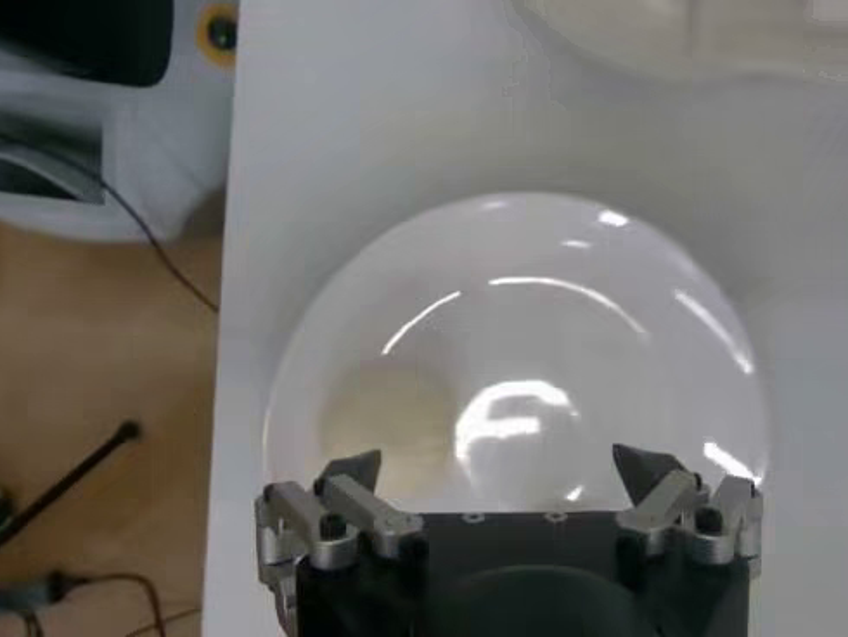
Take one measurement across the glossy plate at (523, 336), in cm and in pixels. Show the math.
Physical size: about 27.7 cm
Opposite edges: (286, 352), (751, 352)
Apparent size = 751 - 286 = 465 px
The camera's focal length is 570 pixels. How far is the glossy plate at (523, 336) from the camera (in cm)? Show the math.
Distance from the camera = focal length * physical size / apparent size = 570 * 27.7 / 465 = 34.0 cm
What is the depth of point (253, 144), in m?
0.335
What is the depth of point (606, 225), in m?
0.335
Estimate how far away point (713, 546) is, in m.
0.147
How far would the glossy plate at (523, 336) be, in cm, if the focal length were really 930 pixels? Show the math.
Distance from the camera = focal length * physical size / apparent size = 930 * 27.7 / 465 = 55.4 cm
